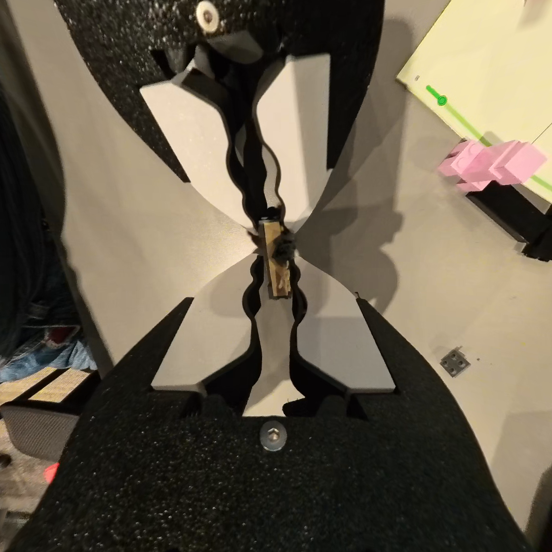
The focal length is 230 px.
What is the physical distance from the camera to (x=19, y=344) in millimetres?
229

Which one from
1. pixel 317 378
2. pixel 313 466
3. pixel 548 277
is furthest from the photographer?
pixel 548 277

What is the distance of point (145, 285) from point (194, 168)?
114 millimetres

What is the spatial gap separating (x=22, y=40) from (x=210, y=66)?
14.2 cm

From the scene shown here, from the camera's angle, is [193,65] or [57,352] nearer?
[193,65]

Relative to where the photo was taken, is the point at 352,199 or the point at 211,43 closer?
the point at 211,43

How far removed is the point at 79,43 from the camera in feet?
0.234

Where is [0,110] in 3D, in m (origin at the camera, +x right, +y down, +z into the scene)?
(-0.206, -0.124, 0.173)

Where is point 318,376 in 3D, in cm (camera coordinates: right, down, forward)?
(1.2, 2.9, 6.6)

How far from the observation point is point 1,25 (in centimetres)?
13.6

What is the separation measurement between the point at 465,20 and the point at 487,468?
0.190 metres

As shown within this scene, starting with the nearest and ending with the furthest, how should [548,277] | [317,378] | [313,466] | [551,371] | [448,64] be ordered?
[313,466]
[317,378]
[448,64]
[548,277]
[551,371]

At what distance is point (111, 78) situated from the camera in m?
0.079

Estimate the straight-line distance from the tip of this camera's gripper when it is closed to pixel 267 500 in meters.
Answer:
0.114

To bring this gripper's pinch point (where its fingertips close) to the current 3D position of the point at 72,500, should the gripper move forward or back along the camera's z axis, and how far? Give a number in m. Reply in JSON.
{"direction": "back", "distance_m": 0.100}

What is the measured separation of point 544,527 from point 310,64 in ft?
1.386

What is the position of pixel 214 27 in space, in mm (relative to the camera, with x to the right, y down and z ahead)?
(-17, -69, 64)

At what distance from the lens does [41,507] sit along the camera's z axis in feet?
0.141

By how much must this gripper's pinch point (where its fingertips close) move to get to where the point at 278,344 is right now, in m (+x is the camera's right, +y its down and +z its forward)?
(0.002, 0.065, 0.044)

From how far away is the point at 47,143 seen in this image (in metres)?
0.155

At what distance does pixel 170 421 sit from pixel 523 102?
21.5 cm

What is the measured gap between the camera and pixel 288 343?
187 millimetres

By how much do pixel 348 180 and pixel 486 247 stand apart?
0.100 meters

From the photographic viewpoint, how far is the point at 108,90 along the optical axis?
0.268 ft

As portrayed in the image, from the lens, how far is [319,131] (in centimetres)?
8.8

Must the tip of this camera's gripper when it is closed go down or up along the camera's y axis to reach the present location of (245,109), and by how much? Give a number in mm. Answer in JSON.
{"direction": "up", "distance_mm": 90}

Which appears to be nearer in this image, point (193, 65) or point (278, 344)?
point (193, 65)
